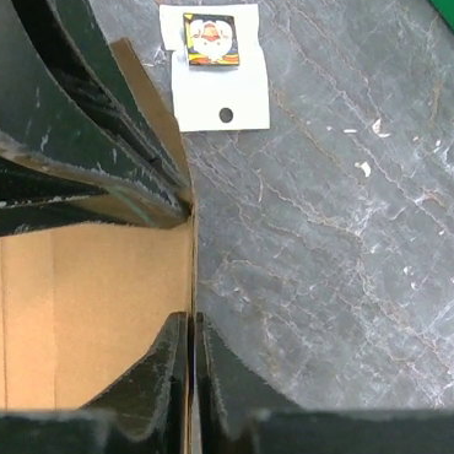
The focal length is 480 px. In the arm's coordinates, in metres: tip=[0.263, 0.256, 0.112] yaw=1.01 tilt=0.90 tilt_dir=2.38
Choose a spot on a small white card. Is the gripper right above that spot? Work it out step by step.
Small white card: at (216, 100)
Spot straight below the gripper: (164, 311)
Error right in the picture: about 0.036 m
Error up in the picture: about 0.102 m
Picture right, in the arm's axes = (cos(yaw), sin(yaw)) = (cos(1.01), sin(1.01)) = (0.532, 0.847)
Picture up, in the arm's axes = (-sin(yaw), cos(yaw)) = (-0.847, 0.532)
Move = error right * picture right + error up * picture up = 0.036 * (0.532, 0.847) + 0.102 * (-0.847, 0.532) = (-0.067, 0.085) m
Target = tip + move = (0.263, 0.256) + (-0.067, 0.085) = (0.196, 0.341) m
Length of the move = sqrt((-0.067)^2 + 0.085^2) = 0.108 m
Lined up (within 0.02 m)? 0.108 >= 0.02, so no
